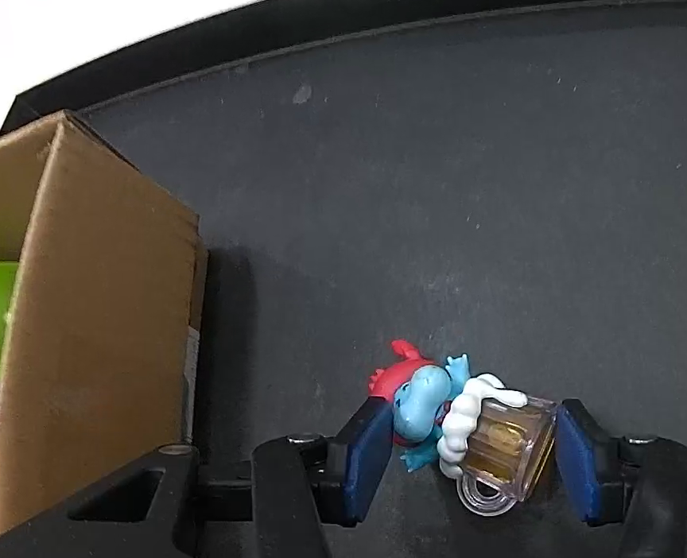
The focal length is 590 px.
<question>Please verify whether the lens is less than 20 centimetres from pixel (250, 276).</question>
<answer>No.</answer>
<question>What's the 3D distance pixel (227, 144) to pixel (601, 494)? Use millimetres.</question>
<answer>236 millimetres.</answer>
